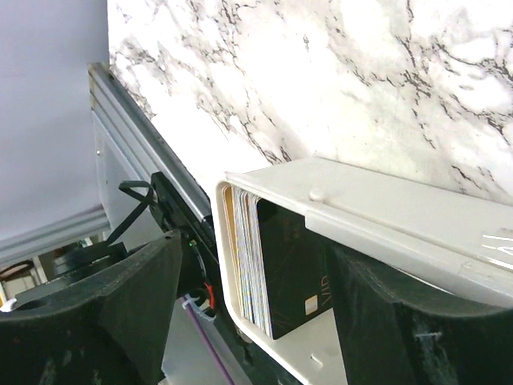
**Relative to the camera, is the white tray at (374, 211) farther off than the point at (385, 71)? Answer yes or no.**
No.

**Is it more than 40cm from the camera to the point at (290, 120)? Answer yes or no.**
No.

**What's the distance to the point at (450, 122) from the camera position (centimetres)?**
Close to 13.3cm.

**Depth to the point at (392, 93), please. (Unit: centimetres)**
Its depth is about 14.8cm.

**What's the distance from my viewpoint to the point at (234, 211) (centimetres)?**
17.0cm or so.

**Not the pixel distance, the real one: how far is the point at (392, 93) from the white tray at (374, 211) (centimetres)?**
Looks like 5.9cm.

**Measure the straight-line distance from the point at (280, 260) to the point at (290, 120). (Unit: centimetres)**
Estimated: 8.3cm.

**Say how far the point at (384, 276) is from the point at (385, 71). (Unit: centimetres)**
roughly 9.7cm

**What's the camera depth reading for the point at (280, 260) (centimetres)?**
Maybe 17.4cm.

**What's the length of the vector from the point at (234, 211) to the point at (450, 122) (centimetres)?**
About 10.3cm.

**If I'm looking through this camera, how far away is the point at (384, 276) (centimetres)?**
It's 9.0cm away.

